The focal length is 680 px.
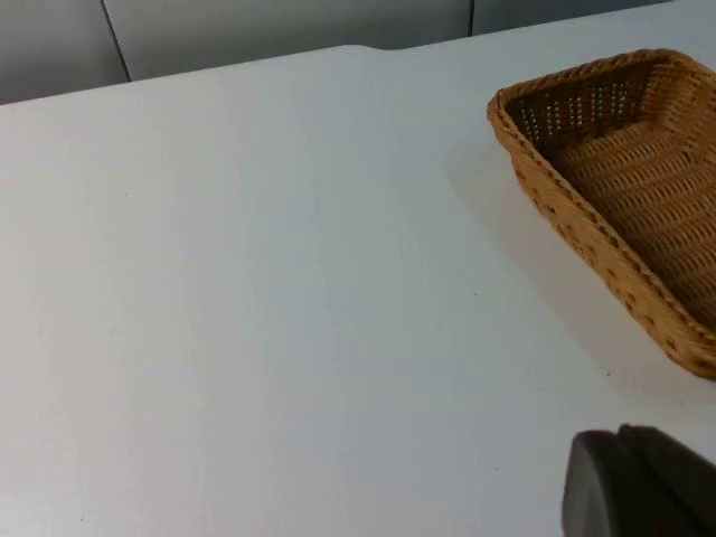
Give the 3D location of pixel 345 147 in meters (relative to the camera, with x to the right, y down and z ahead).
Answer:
(-0.016, -0.128, 0.657)

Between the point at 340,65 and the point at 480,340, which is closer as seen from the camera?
the point at 480,340

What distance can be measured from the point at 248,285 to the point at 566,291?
244 mm

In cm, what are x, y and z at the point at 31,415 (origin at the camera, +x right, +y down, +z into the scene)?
(-22.5, 9.2, 47.3)

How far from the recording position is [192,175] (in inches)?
25.34

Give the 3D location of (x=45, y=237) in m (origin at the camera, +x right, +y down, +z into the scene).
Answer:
(-0.273, -0.037, 0.597)

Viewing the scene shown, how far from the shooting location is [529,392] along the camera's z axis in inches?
18.17

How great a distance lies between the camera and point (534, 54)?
2.438ft

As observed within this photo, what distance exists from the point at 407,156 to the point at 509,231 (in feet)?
0.44

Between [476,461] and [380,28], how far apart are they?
1.783 feet

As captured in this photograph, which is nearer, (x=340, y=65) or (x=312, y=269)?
(x=312, y=269)

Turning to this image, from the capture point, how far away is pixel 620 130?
63.2 centimetres

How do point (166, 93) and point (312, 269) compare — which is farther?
point (166, 93)

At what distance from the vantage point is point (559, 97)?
1.954ft

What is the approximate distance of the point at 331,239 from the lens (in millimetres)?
574

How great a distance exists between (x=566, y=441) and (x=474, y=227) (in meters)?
0.20

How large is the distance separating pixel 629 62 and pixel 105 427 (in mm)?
511

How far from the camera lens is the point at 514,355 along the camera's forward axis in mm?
482

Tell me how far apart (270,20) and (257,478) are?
0.53 metres

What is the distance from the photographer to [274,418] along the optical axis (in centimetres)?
45.8

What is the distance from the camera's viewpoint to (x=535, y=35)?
770 mm
